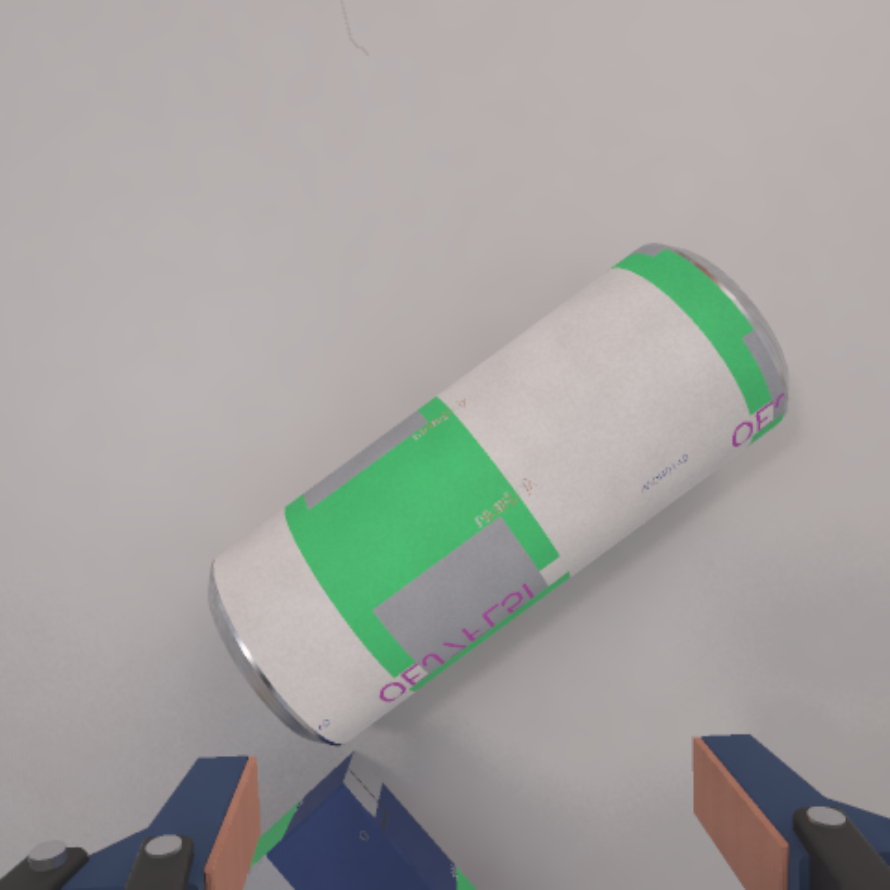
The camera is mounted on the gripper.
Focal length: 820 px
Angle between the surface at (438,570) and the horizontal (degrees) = 12
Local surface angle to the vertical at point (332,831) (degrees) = 90
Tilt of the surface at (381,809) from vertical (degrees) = 0
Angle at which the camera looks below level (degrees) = 86
